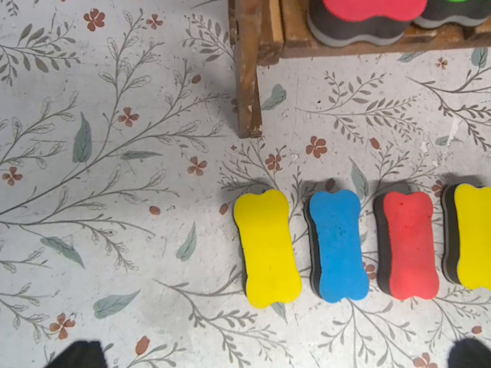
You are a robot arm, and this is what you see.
Quick check: the blue eraser at [334, 209] wider than 0.08 m?
=> no
Is the width of the yellow eraser at [261, 211] above 0.05 m?
=> no
What is the depth value of the blue eraser at [334, 209] in meters? Number only.
=> 0.26
distance camera the yellow eraser at [261, 211]
Answer in meters. Number only.
=> 0.25
